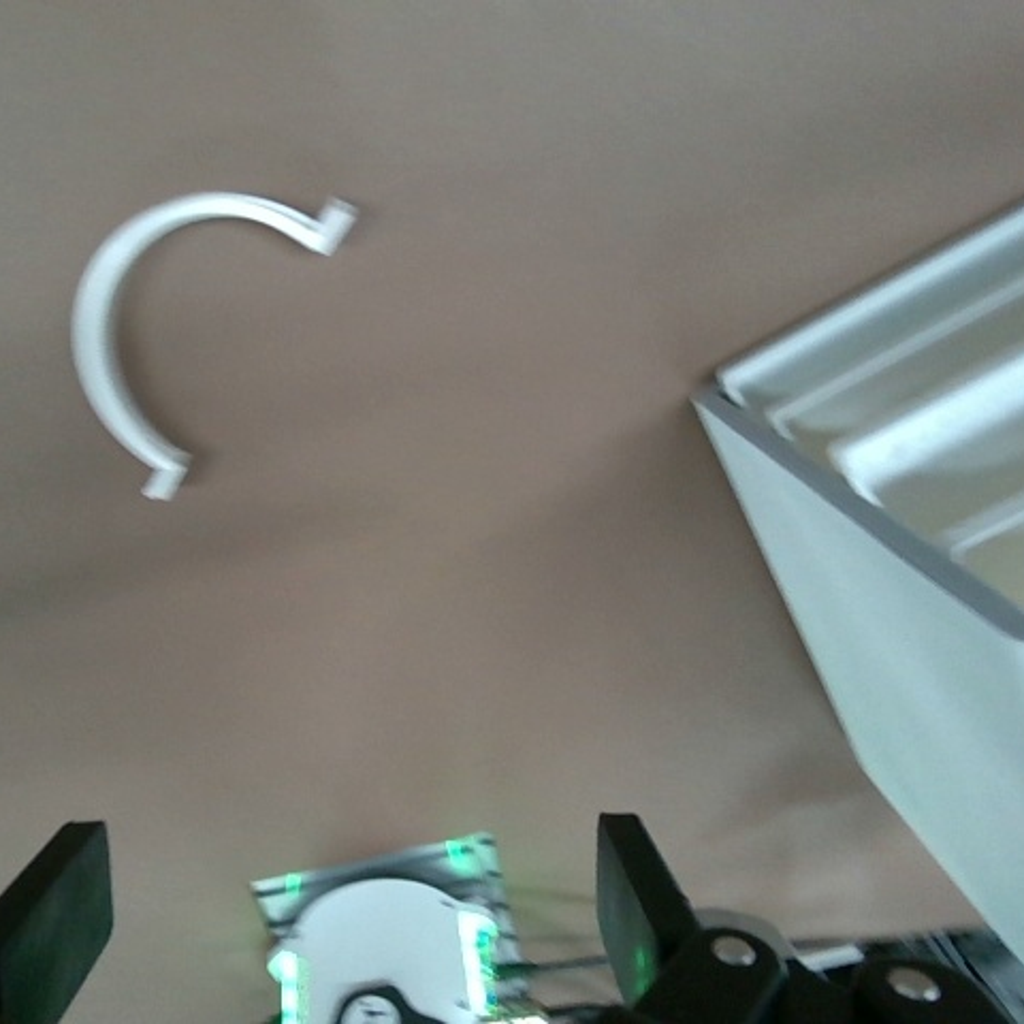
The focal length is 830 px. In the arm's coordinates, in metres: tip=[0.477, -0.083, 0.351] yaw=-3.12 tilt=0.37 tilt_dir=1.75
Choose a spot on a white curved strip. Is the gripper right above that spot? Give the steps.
White curved strip: at (321, 235)
Going straight down, the gripper lands at: (351, 363)
Gap right in the image ≈ -0.012 m
Gap up in the image ≈ 0.073 m
Image right, in the arm's axes = (cos(yaw), sin(yaw)) = (cos(-3.12), sin(-3.12)) = (-1.000, -0.022)
Image up, in the arm's axes = (-sin(yaw), cos(yaw)) = (0.022, -1.000)
Move = gap right × image right + gap up × image up = -0.012 × (-1.000, -0.022) + 0.073 × (0.022, -1.000) = (0.014, -0.073) m
Target = tip + move = (0.477, -0.083) + (0.014, -0.073) = (0.491, -0.156) m
Distance to move = √(0.014² + (-0.073)²) = 0.074 m
Lined up (within 0.02 m)? 0.074 ≥ 0.02, so no
